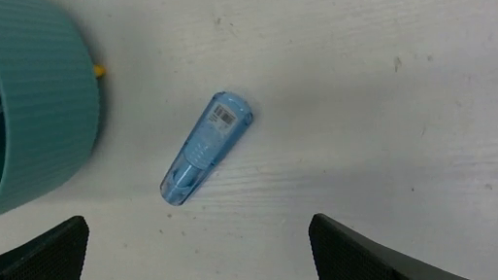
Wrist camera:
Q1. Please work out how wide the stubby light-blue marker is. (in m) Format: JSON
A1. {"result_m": 0.024}

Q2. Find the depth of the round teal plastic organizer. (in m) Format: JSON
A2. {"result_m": 0.184}

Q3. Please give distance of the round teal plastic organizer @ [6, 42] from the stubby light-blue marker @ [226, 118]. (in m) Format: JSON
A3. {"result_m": 0.121}

